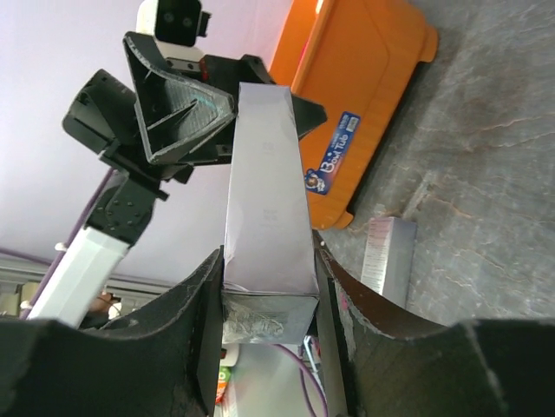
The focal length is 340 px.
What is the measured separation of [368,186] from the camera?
0.519 meters

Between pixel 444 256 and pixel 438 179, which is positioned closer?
pixel 444 256

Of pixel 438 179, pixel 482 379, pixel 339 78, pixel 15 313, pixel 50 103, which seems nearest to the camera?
pixel 482 379

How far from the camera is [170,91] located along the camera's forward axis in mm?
241

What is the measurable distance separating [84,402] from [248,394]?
2.764 feet

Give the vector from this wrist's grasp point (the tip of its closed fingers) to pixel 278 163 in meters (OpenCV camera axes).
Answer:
(0.003, -0.044, 0.024)

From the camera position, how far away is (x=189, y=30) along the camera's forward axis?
30.7 centimetres

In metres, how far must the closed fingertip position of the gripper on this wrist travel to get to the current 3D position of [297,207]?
0.025

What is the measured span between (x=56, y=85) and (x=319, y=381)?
0.673 meters

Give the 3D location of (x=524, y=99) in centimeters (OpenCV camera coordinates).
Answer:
(23.5, -10.4, 31.8)

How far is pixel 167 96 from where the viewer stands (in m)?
0.243

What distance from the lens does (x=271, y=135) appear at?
19.1 cm

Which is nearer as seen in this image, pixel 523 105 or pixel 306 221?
pixel 306 221

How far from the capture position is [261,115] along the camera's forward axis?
206mm

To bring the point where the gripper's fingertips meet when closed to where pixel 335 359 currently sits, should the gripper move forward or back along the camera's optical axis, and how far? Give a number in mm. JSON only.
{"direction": "back", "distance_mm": 61}

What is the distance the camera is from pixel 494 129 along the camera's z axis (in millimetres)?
340

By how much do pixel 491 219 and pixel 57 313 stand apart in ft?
1.601

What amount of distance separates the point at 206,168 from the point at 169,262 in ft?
0.837

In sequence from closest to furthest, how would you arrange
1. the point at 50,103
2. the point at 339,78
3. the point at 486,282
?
the point at 486,282, the point at 339,78, the point at 50,103

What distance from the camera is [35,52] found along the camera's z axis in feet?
1.871

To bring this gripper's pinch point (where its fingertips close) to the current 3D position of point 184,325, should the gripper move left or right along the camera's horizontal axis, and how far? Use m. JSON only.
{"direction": "left", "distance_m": 0.017}

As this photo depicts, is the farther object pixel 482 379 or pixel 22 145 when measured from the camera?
pixel 22 145

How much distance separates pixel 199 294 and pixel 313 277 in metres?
0.046

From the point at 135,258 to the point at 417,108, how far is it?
0.659 meters

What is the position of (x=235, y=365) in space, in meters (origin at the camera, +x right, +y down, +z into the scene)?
(-0.108, 0.416, 0.900)

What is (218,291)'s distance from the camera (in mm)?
104

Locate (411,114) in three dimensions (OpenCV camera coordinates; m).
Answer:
(0.186, -0.130, 0.464)
